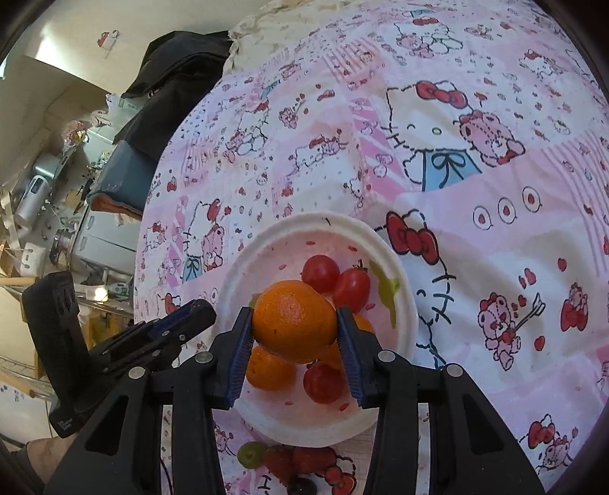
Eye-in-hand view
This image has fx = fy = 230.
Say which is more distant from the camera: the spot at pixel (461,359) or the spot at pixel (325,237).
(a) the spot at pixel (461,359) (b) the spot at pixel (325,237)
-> b
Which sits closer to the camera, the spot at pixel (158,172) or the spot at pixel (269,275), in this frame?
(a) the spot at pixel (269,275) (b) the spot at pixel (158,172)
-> a
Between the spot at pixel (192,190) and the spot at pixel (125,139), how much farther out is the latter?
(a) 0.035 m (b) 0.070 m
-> b
